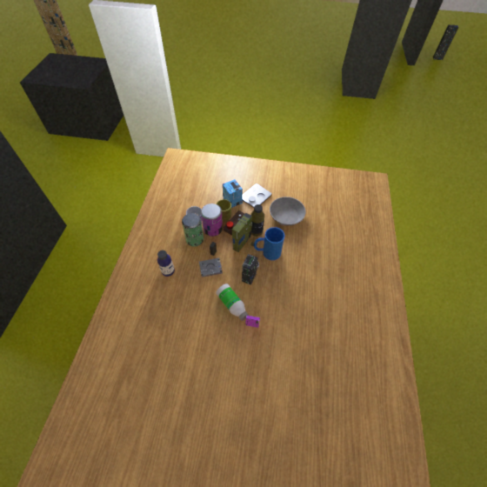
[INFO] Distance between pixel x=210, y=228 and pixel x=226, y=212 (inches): 3.7
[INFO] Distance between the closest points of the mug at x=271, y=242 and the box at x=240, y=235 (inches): 1.8
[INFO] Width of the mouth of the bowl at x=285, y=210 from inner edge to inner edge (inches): 5.3
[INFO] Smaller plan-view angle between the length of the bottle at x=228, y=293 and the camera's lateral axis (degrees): 53
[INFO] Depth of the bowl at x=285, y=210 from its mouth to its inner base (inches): 1.3
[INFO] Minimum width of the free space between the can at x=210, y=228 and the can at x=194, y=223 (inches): 0.5
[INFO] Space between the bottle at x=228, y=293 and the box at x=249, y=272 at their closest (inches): 2.1
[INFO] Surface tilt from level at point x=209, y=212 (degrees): 1
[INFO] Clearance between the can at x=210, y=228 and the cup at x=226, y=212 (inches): 0.5
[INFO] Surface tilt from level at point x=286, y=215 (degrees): 0
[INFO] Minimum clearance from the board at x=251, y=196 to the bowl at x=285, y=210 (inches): 2.0
